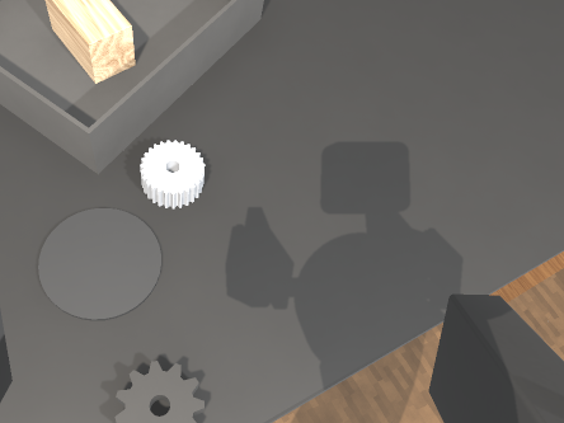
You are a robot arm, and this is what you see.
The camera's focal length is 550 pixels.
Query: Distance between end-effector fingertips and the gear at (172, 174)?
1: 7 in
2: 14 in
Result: 2
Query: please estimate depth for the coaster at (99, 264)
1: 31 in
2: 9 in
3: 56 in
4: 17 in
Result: 4
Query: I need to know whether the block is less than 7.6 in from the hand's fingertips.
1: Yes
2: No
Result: 2
